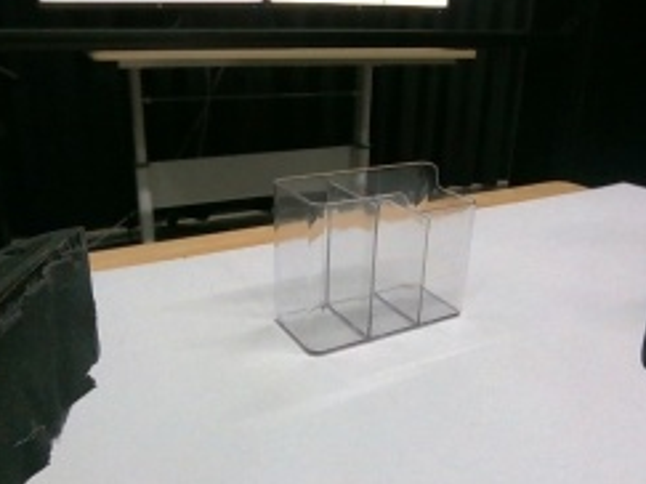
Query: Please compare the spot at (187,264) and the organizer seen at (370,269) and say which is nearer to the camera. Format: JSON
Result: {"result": "organizer seen at (370,269)"}
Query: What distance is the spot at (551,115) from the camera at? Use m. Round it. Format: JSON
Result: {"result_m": 1.6}
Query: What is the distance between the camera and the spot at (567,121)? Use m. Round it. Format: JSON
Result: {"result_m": 1.6}
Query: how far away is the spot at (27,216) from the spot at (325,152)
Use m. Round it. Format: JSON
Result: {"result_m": 1.2}
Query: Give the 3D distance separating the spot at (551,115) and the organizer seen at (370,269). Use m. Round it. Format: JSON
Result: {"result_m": 1.4}
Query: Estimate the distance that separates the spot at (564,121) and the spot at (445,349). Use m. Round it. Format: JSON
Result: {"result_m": 1.4}
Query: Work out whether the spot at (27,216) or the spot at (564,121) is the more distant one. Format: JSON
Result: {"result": "spot at (27,216)"}
